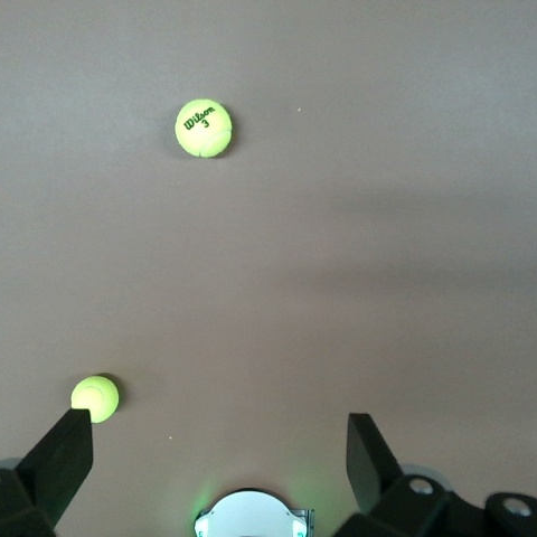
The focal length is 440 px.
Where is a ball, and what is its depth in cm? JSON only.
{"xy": [203, 128], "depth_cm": 51.4}
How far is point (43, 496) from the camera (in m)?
0.12
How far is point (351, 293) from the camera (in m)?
0.63
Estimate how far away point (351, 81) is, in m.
0.55
